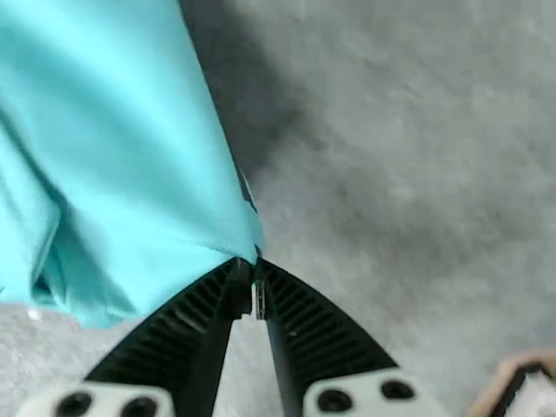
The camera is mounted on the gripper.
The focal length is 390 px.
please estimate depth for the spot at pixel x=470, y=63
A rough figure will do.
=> 18 cm
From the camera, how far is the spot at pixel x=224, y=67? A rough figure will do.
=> 18 cm
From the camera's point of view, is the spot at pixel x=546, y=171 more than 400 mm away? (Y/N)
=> N
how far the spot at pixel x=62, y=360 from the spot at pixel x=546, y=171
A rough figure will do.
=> 30 cm
